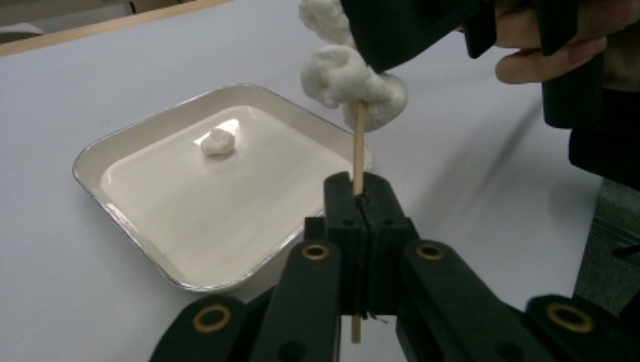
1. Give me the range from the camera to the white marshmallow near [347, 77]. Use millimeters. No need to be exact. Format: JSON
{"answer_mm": 80}
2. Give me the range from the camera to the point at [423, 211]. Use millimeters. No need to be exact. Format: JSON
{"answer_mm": 212}
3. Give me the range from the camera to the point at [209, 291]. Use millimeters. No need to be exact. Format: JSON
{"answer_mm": 152}
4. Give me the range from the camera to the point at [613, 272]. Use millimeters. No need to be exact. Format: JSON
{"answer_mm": 898}
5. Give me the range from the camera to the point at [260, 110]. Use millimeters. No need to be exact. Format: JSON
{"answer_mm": 278}
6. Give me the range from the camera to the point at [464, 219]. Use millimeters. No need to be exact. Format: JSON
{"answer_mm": 209}
